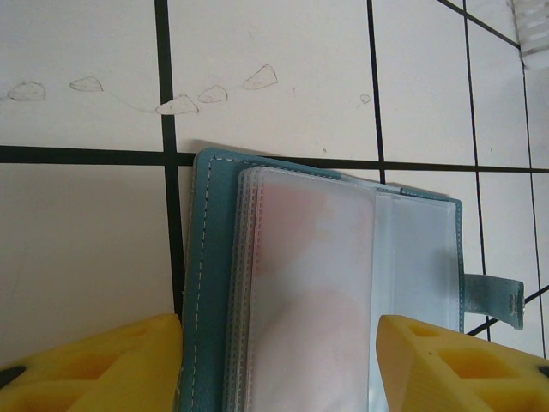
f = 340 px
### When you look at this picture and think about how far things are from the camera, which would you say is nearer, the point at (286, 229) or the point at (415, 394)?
The point at (415, 394), I think.

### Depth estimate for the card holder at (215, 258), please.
The camera is 10.2 cm from the card holder at (215, 258).

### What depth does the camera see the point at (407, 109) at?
Maybe 17.1 cm.

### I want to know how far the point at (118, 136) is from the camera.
Depth: 9.0 cm.

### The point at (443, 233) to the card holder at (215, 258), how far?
My estimate is 13.3 cm.

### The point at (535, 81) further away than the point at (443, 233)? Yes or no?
Yes

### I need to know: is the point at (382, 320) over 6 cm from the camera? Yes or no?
Yes

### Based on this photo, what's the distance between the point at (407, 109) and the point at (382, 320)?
About 12.1 cm.

